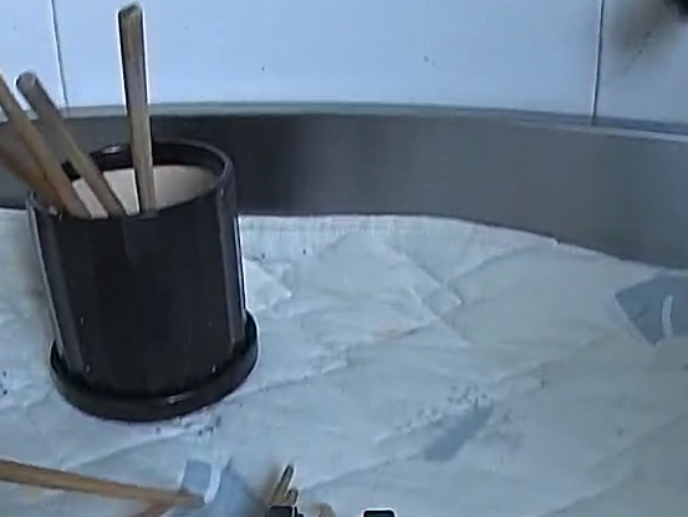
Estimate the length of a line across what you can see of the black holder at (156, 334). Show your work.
Physical size ≈ 9.7 cm
Opposite edges: (48, 296), (240, 269)
Size in pixels = √((240 − 48)² + (296 − 269)²) = 194 px
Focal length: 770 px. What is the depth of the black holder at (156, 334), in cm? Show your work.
Distance from the camera = focal length × physical size ÷ size in pixels = 770 × 9.7 ÷ 194 = 38.5 cm
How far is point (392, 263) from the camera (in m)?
0.441
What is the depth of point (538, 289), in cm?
41.5
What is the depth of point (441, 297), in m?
0.432
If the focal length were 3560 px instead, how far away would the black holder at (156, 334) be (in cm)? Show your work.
Distance from the camera = focal length × physical size ÷ size in pixels = 3560 × 9.7 ÷ 194 = 178.0 cm
